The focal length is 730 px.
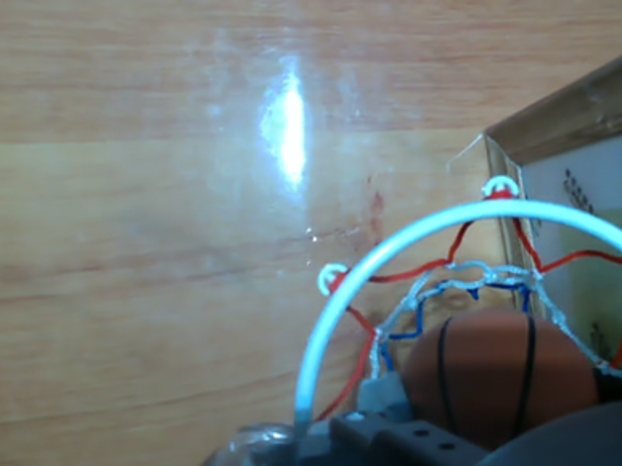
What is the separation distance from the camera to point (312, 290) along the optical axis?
48.7 centimetres

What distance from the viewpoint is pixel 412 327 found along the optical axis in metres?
0.482

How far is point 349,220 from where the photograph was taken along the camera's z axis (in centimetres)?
48.5

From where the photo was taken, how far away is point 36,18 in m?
0.491

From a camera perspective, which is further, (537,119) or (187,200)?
(187,200)

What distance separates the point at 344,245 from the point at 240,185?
80 mm

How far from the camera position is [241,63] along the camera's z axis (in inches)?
19.14

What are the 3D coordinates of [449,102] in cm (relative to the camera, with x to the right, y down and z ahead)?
(9.2, -8.8, 48.1)

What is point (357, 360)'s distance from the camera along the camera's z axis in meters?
0.484

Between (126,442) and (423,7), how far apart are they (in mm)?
349

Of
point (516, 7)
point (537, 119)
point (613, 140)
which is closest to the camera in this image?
point (613, 140)

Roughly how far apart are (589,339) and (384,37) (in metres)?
0.234

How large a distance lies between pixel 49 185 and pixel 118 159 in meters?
0.047

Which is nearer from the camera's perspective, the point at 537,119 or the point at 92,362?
the point at 537,119

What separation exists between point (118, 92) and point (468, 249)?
254 millimetres

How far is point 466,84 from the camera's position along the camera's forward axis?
48.0 centimetres

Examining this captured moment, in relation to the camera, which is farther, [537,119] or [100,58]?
[100,58]

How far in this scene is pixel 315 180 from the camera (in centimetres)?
48.5

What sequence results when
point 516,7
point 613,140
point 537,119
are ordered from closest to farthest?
point 613,140, point 537,119, point 516,7

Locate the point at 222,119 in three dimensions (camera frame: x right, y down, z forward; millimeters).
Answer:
(-58, -75, 487)

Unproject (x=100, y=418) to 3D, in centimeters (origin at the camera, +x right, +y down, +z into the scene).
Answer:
(-13.7, 12.2, 49.3)

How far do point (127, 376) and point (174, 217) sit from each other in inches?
4.28

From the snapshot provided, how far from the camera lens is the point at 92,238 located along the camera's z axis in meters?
0.492
